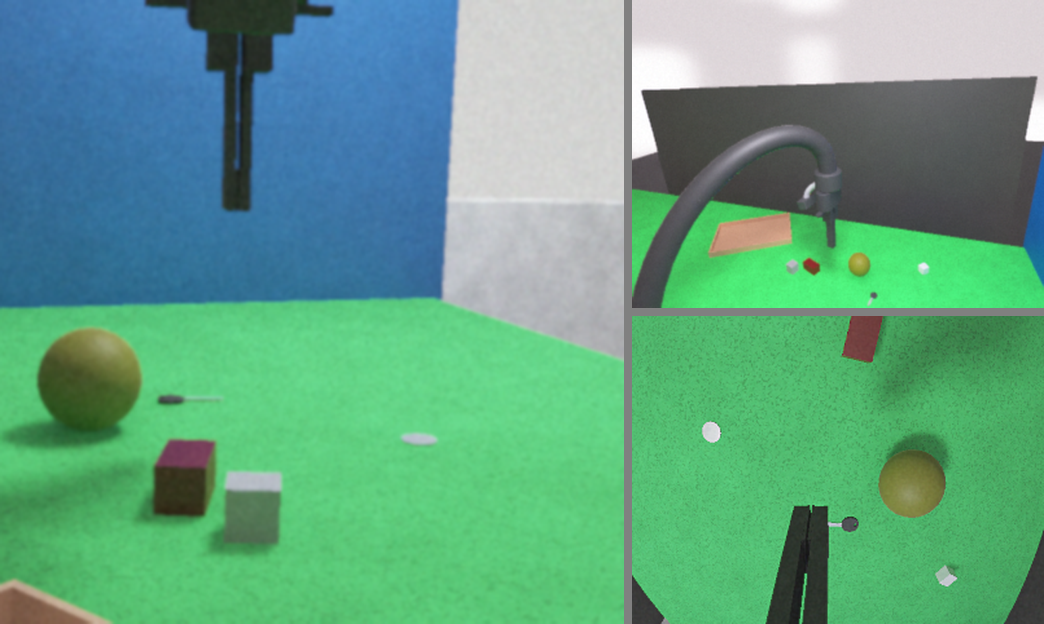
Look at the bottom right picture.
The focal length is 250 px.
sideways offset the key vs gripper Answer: Right 26 millimetres.
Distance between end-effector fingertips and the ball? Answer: 117 millimetres.
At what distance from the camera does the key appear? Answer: 279 millimetres.
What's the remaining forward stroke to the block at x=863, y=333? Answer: 121 millimetres.
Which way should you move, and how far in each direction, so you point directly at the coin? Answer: Left 121 millimetres, then up 7 millimetres.
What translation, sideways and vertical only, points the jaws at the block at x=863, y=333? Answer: Right 36 millimetres, then up 100 millimetres.
